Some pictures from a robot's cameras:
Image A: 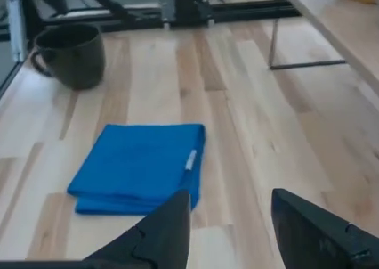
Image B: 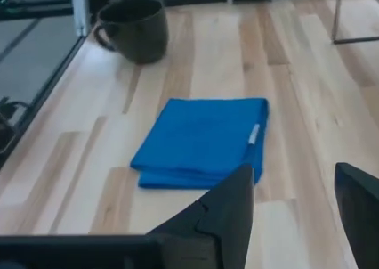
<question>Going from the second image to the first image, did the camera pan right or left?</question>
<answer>right</answer>
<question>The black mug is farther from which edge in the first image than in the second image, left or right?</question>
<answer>right</answer>
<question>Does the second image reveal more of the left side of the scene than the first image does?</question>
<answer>yes</answer>
